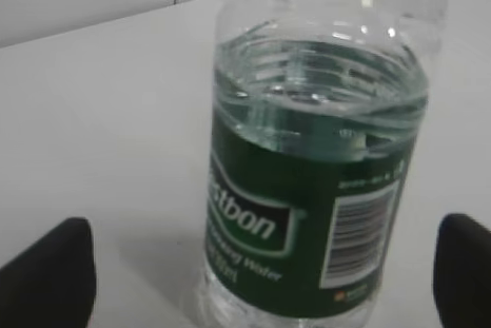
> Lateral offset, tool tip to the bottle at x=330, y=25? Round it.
Relative to the jaws, the side-to-side position of the bottle at x=330, y=25 is 6 cm right.
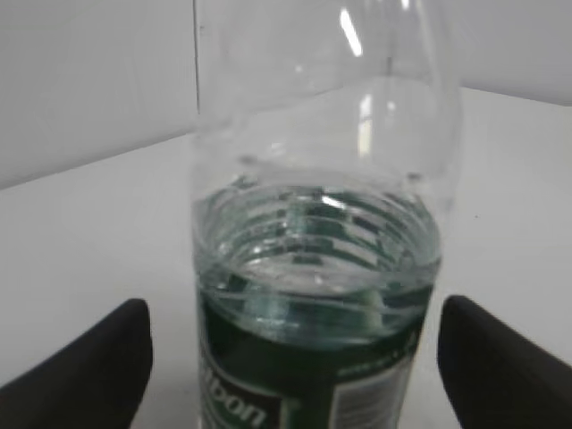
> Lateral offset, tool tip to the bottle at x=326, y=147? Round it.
Relative to the jaws, the side-to-side position of the bottle at x=326, y=147 is 3 cm right.
